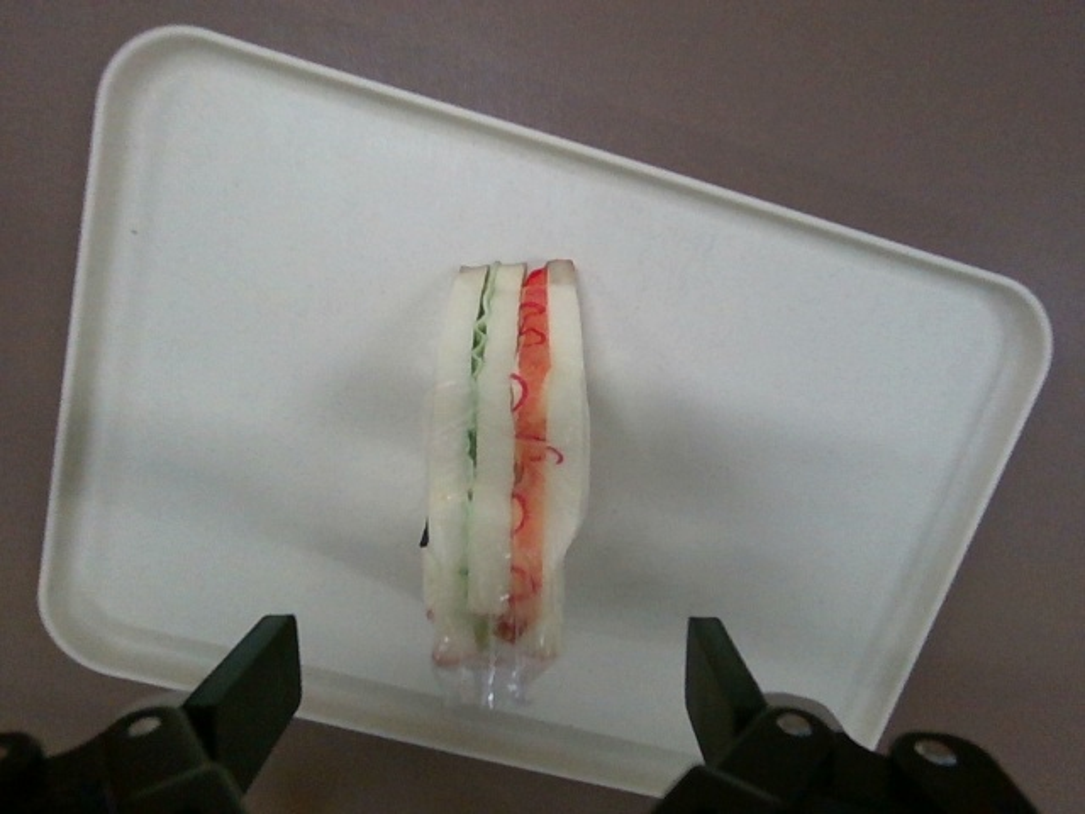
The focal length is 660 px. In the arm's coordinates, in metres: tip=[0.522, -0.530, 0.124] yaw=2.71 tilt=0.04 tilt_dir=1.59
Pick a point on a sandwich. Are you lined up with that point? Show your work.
Sandwich: pixel (502, 467)
Where the gripper would land: (502, 586)
Error right in the picture: about -0.001 m
Error up in the picture: about 0.026 m
Picture right, in the arm's axes = (cos(yaw), sin(yaw)) = (cos(2.71), sin(2.71)) = (-0.908, 0.418)
Picture up, in the arm's axes = (-sin(yaw), cos(yaw)) = (-0.418, -0.908)
Move = error right * picture right + error up * picture up = -0.001 * (-0.908, 0.418) + 0.026 * (-0.418, -0.908) = (-0.010, -0.024) m
Goal = tip + move = (0.522, -0.530) + (-0.010, -0.024) = (0.512, -0.554) m
Length of the move = sqrt((-0.010)^2 + (-0.024)^2) = 0.026 m
Lined up (within 0.02 m)? 0.026 >= 0.02, so no
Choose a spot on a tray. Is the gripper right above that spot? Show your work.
Tray: pixel (812, 441)
Where the gripper would land: (502, 586)
Error right in the picture: about 0.128 m
Error up in the picture: about 0.015 m
Picture right, in the arm's axes = (cos(yaw), sin(yaw)) = (cos(2.71), sin(2.71)) = (-0.908, 0.418)
Picture up, in the arm's axes = (-sin(yaw), cos(yaw)) = (-0.418, -0.908)
Move = error right * picture right + error up * picture up = 0.128 * (-0.908, 0.418) + 0.015 * (-0.418, -0.908) = (-0.122, 0.040) m
Goal = tip + move = (0.522, -0.530) + (-0.122, 0.040) = (0.400, -0.490) m
Length of the move = sqrt((-0.122)^2 + 0.040^2) = 0.128 m
Lined up (within 0.02 m)? 0.128 >= 0.02, so no
